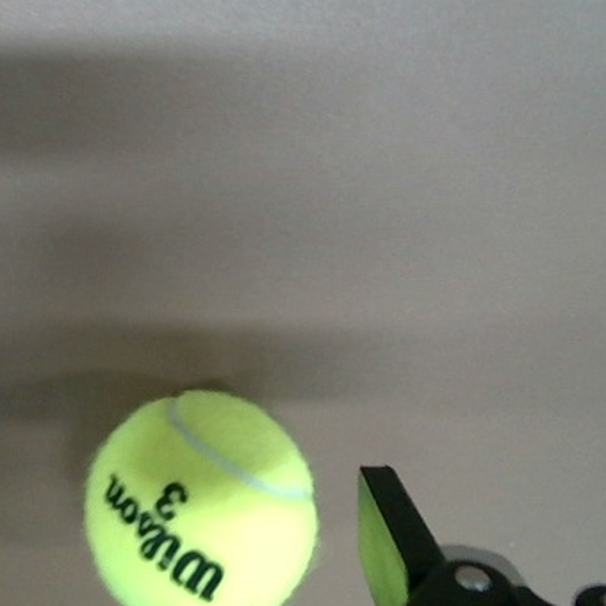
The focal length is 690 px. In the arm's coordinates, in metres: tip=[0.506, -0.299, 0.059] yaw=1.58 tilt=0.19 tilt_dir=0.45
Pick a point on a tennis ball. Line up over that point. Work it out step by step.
Tennis ball: at (200, 515)
Going straight down, the gripper lands at: (150, 360)
Gap right in the picture ≈ 0.011 m
Gap up in the picture ≈ -0.018 m
Picture right, in the arm's axes = (cos(yaw), sin(yaw)) = (cos(1.58), sin(1.58)) = (-0.009, 1.000)
Picture up, in the arm's axes = (-sin(yaw), cos(yaw)) = (-1.000, -0.009)
Move = gap right × picture right + gap up × picture up = 0.011 × (-0.009, 1.000) + (-0.018) × (-1.000, -0.009) = (0.018, 0.011) m
Goal = tip + move = (0.506, -0.299) + (0.018, 0.011) = (0.524, -0.288) m
Distance to move = √(0.018² + 0.011²) = 0.021 m
Already lined up (within 0.02 m)? 0.021 ≥ 0.02, so no
